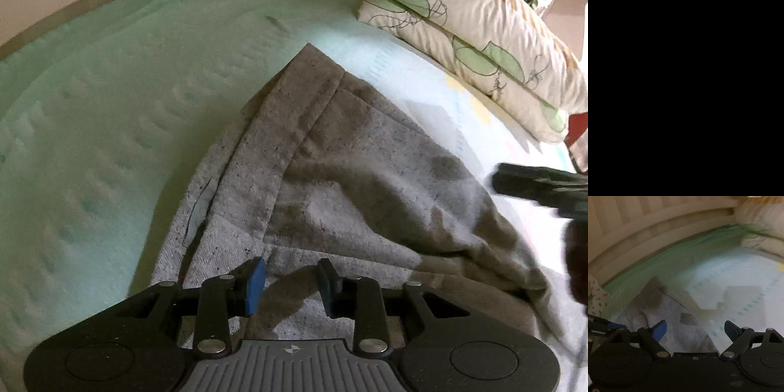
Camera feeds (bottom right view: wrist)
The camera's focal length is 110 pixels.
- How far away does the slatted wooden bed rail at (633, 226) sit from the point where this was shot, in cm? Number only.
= 50.0
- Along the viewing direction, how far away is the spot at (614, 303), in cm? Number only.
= 40.6
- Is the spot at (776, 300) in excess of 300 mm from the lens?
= no
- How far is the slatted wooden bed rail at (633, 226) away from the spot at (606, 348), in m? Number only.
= 0.658
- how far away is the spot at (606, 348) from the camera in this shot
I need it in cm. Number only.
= 5.3
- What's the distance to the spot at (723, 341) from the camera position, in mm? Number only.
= 180
